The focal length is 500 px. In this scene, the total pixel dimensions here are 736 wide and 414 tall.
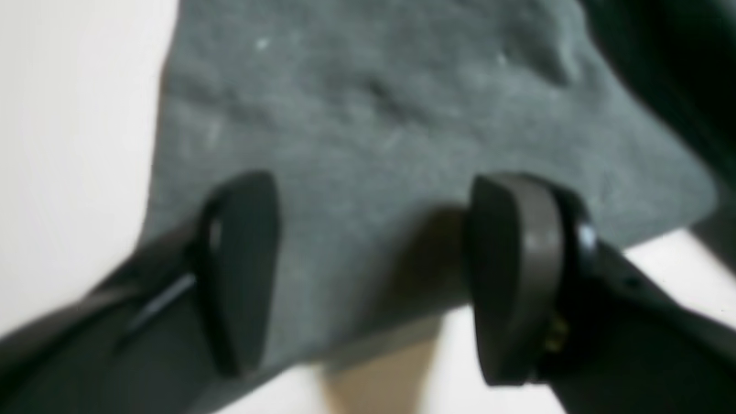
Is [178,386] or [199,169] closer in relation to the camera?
[178,386]

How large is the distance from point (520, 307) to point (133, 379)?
6.0cm

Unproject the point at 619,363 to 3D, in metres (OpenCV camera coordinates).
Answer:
(0.038, 0.024, 0.073)

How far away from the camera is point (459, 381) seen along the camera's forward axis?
0.419 feet

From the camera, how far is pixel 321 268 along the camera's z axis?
0.117 meters

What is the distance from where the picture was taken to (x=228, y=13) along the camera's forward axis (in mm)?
130

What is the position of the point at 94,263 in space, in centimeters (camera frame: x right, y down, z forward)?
(-6.3, 1.3, 11.6)

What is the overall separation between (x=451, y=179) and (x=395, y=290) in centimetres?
3.1

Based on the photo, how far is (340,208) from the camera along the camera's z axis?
0.392 feet

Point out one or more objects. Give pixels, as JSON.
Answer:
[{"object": "t-shirt", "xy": [379, 85]}]

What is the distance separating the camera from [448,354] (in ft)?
0.420

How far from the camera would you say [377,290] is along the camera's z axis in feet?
0.381

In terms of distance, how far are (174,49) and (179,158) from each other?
2.9 centimetres

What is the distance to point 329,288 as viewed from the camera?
0.116 meters

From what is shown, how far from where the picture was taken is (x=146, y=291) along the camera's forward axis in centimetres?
7.4

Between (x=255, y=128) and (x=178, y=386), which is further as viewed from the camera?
(x=255, y=128)

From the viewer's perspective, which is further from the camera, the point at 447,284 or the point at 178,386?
the point at 447,284

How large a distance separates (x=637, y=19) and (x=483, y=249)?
0.288 feet
